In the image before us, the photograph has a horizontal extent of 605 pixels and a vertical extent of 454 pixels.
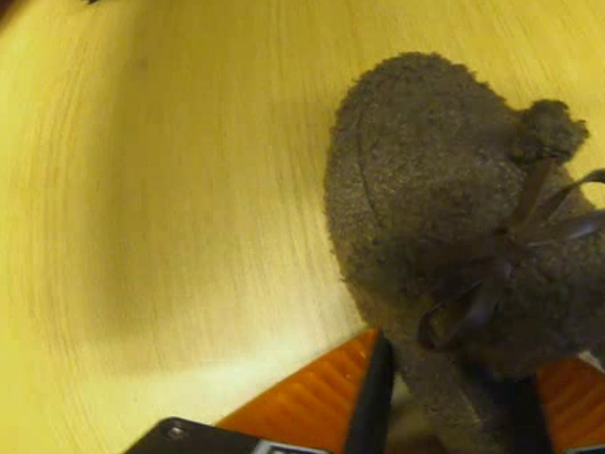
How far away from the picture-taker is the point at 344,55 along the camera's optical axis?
0.204m

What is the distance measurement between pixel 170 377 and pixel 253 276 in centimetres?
6.6

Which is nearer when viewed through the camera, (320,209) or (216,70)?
(320,209)

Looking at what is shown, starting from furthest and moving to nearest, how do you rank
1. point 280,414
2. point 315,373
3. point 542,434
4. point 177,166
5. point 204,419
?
point 177,166 → point 204,419 → point 315,373 → point 280,414 → point 542,434

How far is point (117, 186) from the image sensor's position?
20.2cm

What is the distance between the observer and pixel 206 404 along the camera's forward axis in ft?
0.551

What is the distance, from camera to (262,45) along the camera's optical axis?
0.213 m

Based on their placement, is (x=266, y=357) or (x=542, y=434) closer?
(x=542, y=434)

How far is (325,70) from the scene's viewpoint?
202 millimetres

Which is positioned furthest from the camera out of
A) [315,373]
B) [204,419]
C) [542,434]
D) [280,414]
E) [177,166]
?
[177,166]

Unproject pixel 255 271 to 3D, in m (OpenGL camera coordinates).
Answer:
(-0.020, -0.021, -0.180)

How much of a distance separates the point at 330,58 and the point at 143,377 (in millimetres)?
195

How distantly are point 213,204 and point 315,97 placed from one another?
0.074 m

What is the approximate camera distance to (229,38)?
21.7 centimetres

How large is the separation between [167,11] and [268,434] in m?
0.254

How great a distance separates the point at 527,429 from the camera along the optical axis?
89 millimetres

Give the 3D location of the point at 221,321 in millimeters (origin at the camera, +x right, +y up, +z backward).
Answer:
(-36, -45, -176)

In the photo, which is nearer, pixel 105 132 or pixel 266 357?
pixel 266 357

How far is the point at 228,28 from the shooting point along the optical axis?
21.9 centimetres

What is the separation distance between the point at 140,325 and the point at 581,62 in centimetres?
27.4

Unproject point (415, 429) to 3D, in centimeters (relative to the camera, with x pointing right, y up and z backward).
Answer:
(3.6, -9.2, -15.0)

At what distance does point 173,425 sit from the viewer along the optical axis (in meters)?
0.091

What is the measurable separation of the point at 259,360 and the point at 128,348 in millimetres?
63
